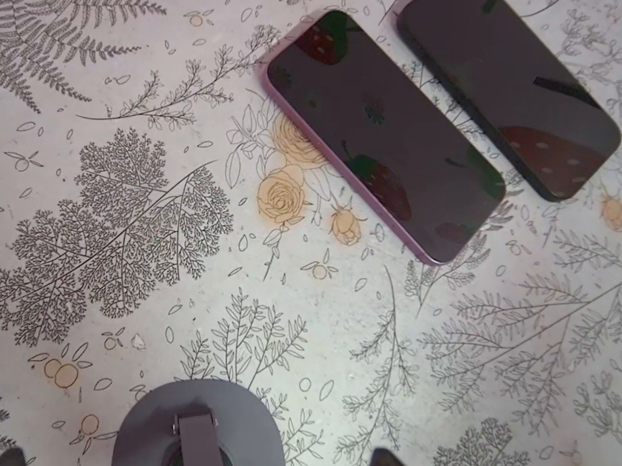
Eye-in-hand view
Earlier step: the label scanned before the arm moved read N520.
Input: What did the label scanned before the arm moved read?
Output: The scanned label read N520.
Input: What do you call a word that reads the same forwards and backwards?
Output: A palindrome
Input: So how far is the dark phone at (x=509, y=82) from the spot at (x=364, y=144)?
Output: Approx. 4.0 in
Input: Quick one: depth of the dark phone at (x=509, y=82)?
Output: Approx. 11.5 in
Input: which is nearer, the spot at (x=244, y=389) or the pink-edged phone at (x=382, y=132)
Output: The spot at (x=244, y=389)
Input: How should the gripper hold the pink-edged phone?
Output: Gently, by its side edges
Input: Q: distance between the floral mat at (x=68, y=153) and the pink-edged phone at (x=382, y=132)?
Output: Approx. 6.7 in
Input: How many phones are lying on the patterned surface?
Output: Two phones
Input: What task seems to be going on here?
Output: Probably putting a phone on a stand
